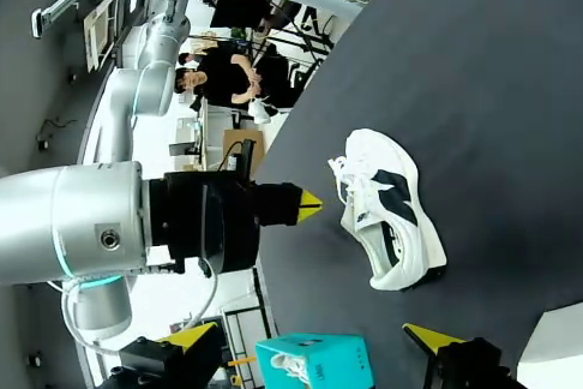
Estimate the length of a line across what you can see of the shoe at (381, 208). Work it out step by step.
Actual size ~ 12.8 cm
Edges: (341, 222), (417, 196)
Size in the image = sqrt((417 - 341)**2 + (222 - 196)**2) = 80 px
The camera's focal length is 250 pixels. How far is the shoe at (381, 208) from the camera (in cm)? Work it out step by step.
Depth = focal length * actual size / size in the image = 250 * 12.8 / 80 = 40.0 cm
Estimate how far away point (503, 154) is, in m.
0.250
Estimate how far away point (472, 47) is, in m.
0.242
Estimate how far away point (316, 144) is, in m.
0.636
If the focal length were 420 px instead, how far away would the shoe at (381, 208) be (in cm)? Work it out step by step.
Depth = focal length * actual size / size in the image = 420 * 12.8 / 80 = 67.2 cm
